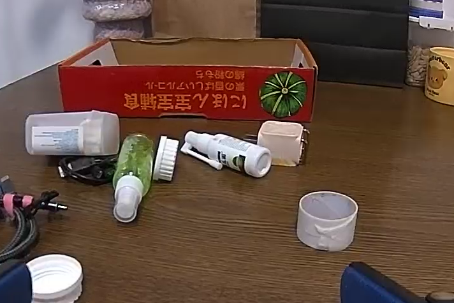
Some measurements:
1. Suppose the white nasal spray leans over sideways onto the white screw cap near 57,281. Which side of the white nasal spray should be propped, left or right, camera's view?
Left
2. If the white nasal spray were turned to face the white pill bottle near 73,133, would it be facing to the left or right in the photo?
Left
3. Pulled directly away from the camera, would the white screw cap near 57,281 lead the way ahead of the white nasal spray?
No
4. Leaving out the nearer of the white nasal spray and the white screw cap near 57,281 to the camera, is the white screw cap near 57,281 the one left?
No
